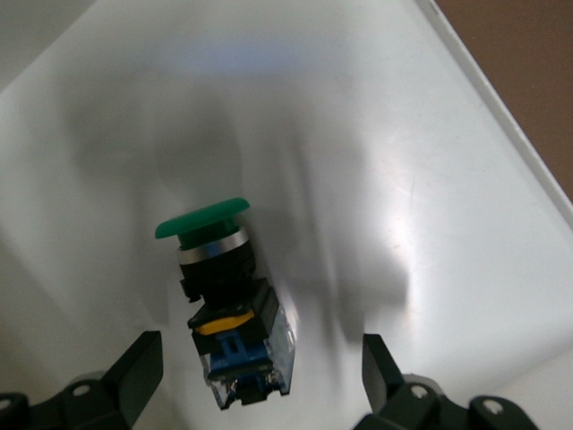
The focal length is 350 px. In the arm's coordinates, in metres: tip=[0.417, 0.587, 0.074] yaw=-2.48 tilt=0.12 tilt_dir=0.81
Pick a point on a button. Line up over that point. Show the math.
Button: at (223, 296)
Where the gripper would land: (265, 342)
Error right in the image ≈ -0.012 m
Error up in the image ≈ 0.031 m
Image right, in the arm's axes = (cos(yaw), sin(yaw)) = (cos(-2.48), sin(-2.48)) = (-0.789, -0.614)
Image up, in the arm's axes = (-sin(yaw), cos(yaw)) = (0.614, -0.789)
Move = error right · image right + error up · image up = -0.012 · (-0.789, -0.614) + 0.031 · (0.614, -0.789) = (0.029, -0.017) m
Target = tip + move = (0.417, 0.587) + (0.029, -0.017) = (0.446, 0.570) m
Length of the move = √(0.029² + (-0.017)²) = 0.034 m
Lined up to begin with (within 0.02 m)? 0.034 ≥ 0.02, so no
